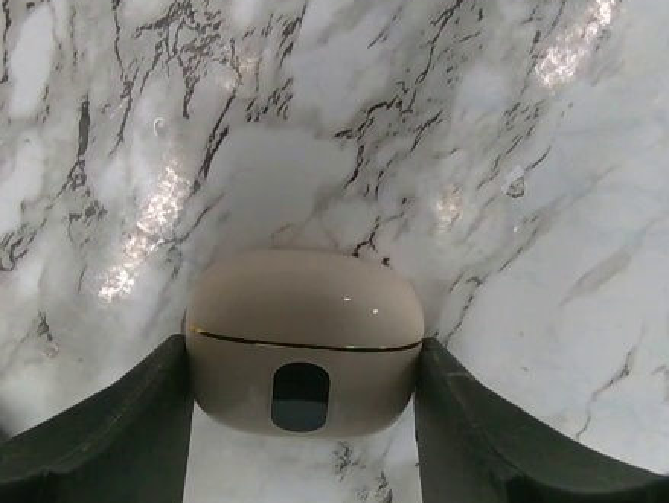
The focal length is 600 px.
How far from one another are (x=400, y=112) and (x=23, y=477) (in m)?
0.101

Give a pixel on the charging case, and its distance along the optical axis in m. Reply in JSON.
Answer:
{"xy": [300, 304], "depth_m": 0.127}

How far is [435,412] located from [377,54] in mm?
75

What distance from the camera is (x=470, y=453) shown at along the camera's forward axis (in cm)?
8.3

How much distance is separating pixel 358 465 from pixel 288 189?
0.081 m

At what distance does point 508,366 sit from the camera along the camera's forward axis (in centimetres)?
15.5

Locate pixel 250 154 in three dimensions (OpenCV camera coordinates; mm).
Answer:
(-19, -22, 135)

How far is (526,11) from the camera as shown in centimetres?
12.6

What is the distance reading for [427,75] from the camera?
0.427ft

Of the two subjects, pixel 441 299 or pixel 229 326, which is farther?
pixel 441 299

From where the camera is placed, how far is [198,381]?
0.134 m

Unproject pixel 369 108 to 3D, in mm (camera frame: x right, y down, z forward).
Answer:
(8, -31, 132)

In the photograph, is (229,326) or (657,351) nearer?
(229,326)

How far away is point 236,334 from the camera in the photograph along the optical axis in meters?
0.127

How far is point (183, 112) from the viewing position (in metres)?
0.132

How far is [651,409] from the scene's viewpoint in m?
0.161

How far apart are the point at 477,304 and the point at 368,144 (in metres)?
0.049
